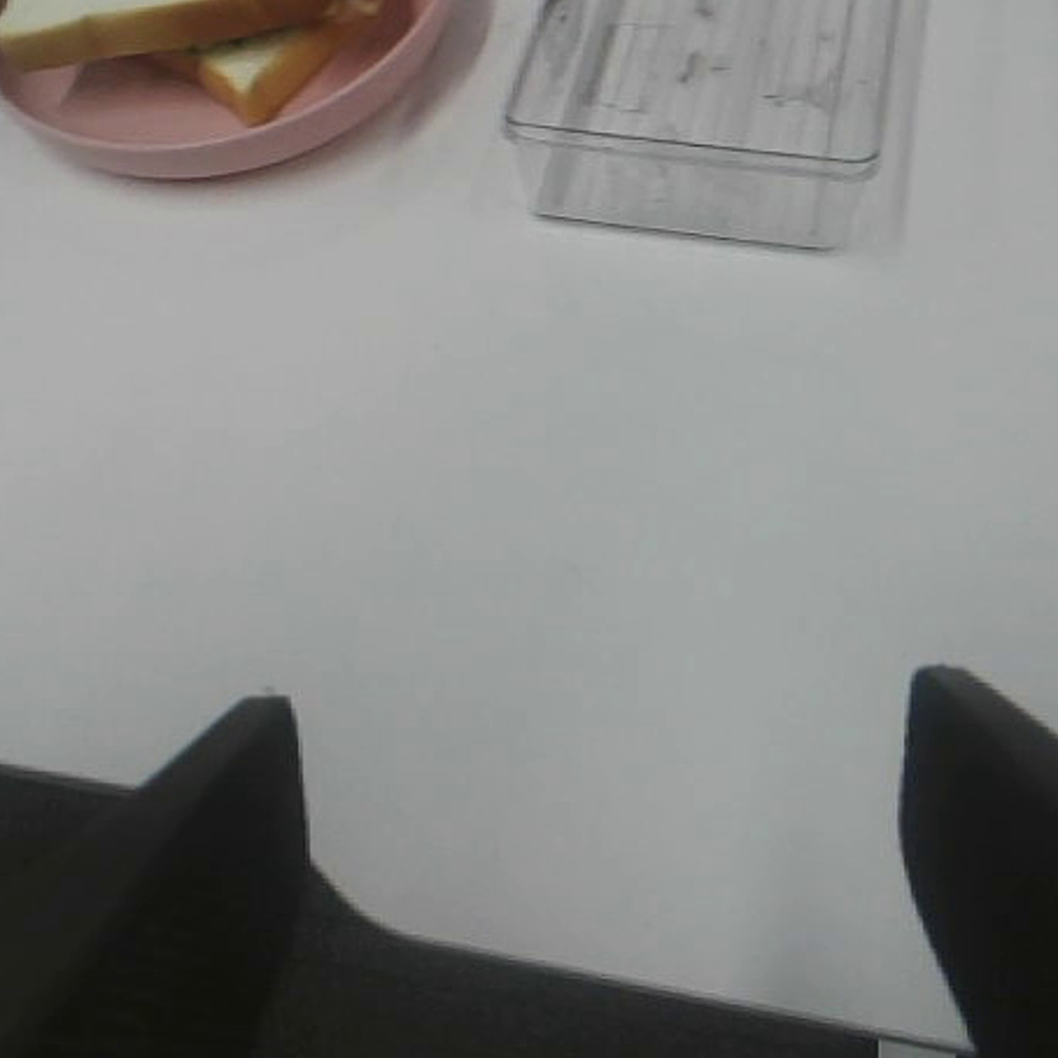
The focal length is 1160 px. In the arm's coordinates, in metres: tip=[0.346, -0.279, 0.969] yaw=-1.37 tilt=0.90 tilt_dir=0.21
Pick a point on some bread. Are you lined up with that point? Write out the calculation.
Bread: pixel (82, 1)
Going straight down, the gripper lands at: (571, 1008)
Offset right in the picture ≈ -0.184 m
Offset up in the picture ≈ 0.345 m
Picture right, in the arm's axes = (cos(yaw), sin(yaw)) = (cos(-1.37), sin(-1.37)) = (0.199, -0.980)
Picture up, in the arm's axes = (-sin(yaw), cos(yaw)) = (0.980, 0.199)
Move = offset right × picture right + offset up × picture up = -0.184 × (0.199, -0.980) + 0.345 × (0.980, 0.199) = (0.301, 0.249) m
Target = tip + move = (0.346, -0.279) + (0.301, 0.249) = (0.647, -0.030) m
Distance to move = √(0.301² + 0.249²) = 0.391 m
Lined up (within 0.02 m)? 0.391 ≥ 0.02, so no
